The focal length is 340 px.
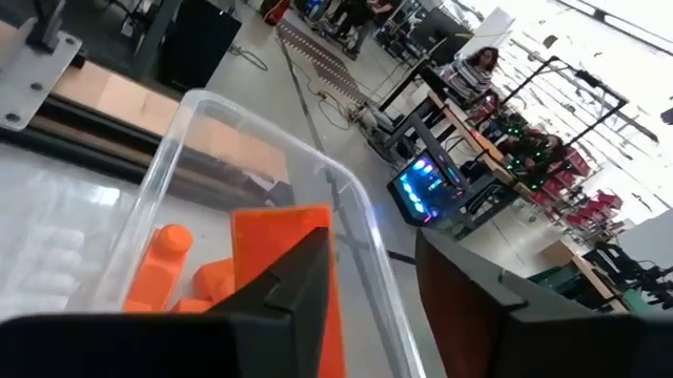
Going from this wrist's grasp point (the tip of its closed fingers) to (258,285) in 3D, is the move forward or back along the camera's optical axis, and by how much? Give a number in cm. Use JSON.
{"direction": "back", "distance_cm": 4.2}

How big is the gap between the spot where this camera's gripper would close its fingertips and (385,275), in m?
0.19

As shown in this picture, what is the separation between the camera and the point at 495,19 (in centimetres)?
362.6

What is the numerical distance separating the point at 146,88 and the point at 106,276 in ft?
1.42

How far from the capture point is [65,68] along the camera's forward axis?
374 millimetres

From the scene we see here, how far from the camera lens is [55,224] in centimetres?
28.4

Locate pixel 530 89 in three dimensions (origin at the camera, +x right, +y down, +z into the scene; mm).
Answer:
(2096, -1066, 3632)

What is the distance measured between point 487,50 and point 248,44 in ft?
7.84

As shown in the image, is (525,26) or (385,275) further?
(525,26)

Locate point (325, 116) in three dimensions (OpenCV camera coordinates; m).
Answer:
(-0.094, -0.711, 3.326)

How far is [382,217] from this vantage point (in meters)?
2.58

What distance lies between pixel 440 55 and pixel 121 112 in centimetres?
355.7

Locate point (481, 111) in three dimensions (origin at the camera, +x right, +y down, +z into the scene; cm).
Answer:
(136.4, -72.2, 317.6)

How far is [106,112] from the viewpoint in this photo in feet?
1.34

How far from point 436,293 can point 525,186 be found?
10.361ft

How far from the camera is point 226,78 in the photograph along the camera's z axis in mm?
2537

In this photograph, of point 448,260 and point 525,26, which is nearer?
point 448,260

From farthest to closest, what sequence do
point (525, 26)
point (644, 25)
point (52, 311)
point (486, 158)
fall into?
1. point (525, 26)
2. point (644, 25)
3. point (486, 158)
4. point (52, 311)

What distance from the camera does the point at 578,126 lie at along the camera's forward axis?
3393 mm

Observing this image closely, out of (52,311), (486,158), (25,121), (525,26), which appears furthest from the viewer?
(525,26)

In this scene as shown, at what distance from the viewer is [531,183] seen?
9.637 ft

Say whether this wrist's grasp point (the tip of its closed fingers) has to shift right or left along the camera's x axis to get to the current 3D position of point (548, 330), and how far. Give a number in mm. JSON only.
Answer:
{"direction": "right", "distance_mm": 19}

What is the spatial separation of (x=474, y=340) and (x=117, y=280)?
5.43 inches

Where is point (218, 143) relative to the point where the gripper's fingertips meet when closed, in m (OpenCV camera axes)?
(-0.115, -0.060, 0.197)

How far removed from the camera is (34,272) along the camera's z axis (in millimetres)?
252

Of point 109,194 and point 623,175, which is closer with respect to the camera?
point 109,194

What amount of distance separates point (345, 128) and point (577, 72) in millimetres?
2386
